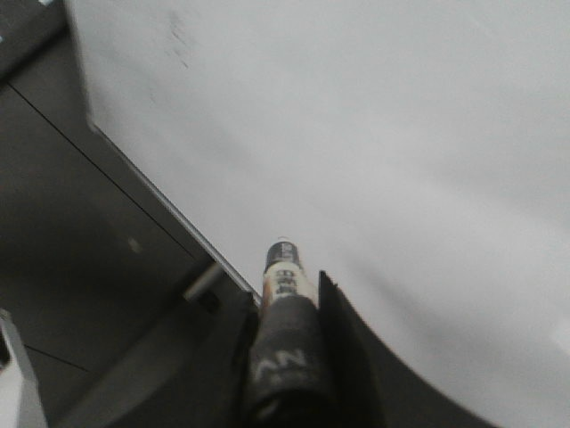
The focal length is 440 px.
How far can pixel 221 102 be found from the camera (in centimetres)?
45.3

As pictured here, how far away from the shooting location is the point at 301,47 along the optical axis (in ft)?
1.117

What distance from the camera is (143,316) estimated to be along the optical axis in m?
1.268

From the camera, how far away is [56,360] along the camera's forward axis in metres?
1.149

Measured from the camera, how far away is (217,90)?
45.2 centimetres

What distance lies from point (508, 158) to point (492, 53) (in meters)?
0.056

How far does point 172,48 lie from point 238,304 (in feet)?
1.464

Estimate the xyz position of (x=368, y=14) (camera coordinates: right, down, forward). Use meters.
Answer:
(0.055, -0.121, 0.284)

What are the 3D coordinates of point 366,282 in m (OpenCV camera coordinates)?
(0.071, 0.066, 0.368)

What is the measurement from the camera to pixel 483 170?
25.6cm

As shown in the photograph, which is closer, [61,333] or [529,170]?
[529,170]

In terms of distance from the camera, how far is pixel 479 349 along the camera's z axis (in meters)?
0.298

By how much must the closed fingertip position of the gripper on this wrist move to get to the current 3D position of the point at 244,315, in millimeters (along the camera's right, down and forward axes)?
(-12, -6, -16)

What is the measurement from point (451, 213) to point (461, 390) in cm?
13.8

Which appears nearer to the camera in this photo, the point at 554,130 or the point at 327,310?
the point at 327,310

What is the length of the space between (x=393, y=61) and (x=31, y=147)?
778mm

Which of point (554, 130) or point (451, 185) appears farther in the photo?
point (451, 185)

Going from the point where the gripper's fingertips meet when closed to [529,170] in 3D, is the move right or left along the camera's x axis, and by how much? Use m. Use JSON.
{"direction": "right", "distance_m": 0.129}

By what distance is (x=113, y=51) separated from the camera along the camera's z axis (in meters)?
0.627

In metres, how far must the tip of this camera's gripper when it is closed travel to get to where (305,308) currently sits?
0.019

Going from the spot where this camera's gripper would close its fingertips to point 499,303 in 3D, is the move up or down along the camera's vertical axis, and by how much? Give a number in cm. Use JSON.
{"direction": "down", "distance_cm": 3.0}

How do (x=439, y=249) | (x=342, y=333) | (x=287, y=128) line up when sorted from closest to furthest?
1. (x=342, y=333)
2. (x=439, y=249)
3. (x=287, y=128)

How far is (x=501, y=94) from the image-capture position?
0.235 meters

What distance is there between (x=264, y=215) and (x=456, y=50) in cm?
26.0

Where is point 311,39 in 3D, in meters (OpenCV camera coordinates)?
(0.022, -0.123, 0.329)

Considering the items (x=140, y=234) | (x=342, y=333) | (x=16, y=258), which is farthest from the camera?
(x=140, y=234)

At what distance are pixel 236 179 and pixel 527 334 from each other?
0.311 metres
